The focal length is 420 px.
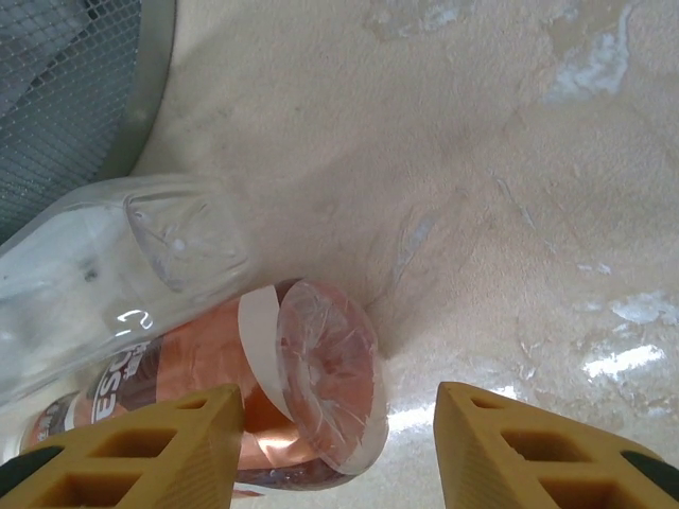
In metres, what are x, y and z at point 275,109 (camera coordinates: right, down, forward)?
(-0.021, -0.049, 0.143)

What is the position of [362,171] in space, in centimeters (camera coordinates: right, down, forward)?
(0.8, -2.7, 13.8)

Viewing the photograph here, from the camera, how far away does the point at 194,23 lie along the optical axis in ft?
0.477

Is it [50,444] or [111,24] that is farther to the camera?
[111,24]

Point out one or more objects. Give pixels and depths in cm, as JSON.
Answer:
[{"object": "brown bottle", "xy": [308, 371], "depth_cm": 10.6}]

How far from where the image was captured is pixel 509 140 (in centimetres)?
12.2

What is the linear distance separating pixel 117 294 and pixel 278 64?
0.291 ft

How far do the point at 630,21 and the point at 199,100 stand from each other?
0.133m

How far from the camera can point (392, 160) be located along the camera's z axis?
0.439ft

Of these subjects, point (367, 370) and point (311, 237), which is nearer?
point (367, 370)

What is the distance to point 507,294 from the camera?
0.131 m

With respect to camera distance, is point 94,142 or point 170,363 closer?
point 170,363

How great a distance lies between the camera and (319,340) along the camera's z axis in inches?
4.54

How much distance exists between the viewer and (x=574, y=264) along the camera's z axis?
12.3cm

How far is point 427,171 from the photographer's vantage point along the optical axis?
131 mm

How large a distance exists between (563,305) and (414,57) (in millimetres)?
88

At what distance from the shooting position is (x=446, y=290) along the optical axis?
137 millimetres
